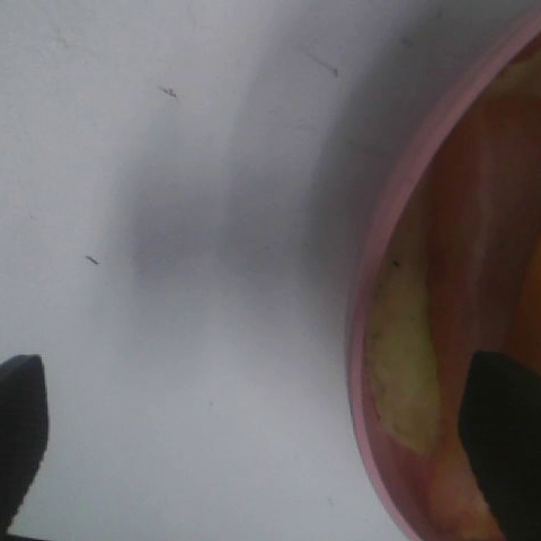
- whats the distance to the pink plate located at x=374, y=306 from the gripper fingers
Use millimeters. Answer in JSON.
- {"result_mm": 58}
